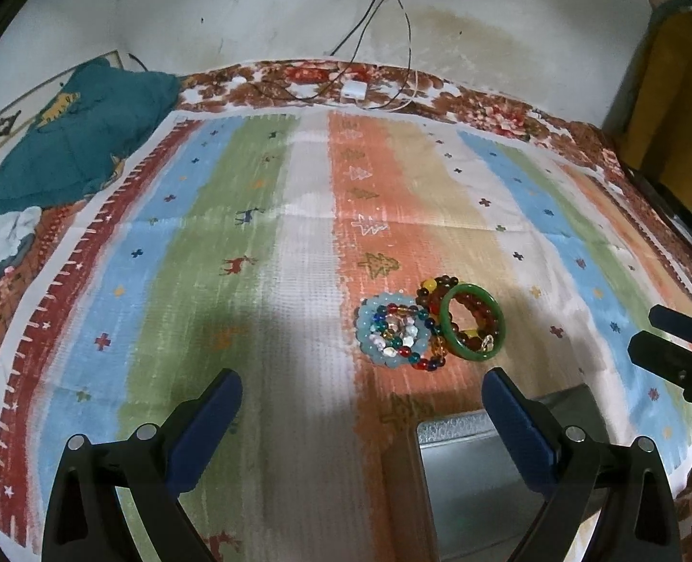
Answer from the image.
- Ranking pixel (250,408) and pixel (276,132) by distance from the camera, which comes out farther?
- pixel (276,132)
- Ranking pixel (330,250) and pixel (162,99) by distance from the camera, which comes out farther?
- pixel (162,99)
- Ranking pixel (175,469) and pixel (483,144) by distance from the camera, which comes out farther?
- pixel (483,144)
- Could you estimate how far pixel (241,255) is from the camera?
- approx. 0.285 m
